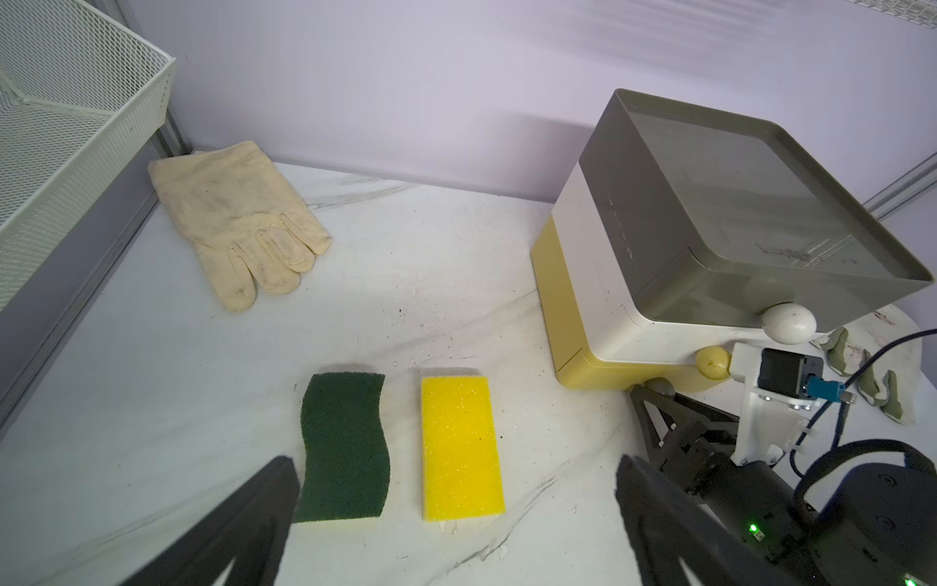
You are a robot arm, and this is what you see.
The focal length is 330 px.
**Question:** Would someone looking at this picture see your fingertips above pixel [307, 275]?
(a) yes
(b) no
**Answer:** (b) no

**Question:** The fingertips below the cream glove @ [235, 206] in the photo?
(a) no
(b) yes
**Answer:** (b) yes

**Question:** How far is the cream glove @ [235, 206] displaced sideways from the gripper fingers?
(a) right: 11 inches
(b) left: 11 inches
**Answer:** (b) left: 11 inches

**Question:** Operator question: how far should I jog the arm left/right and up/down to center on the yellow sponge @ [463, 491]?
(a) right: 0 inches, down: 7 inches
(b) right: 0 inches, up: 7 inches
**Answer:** (a) right: 0 inches, down: 7 inches

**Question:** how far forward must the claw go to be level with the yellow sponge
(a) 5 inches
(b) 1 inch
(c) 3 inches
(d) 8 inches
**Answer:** (a) 5 inches

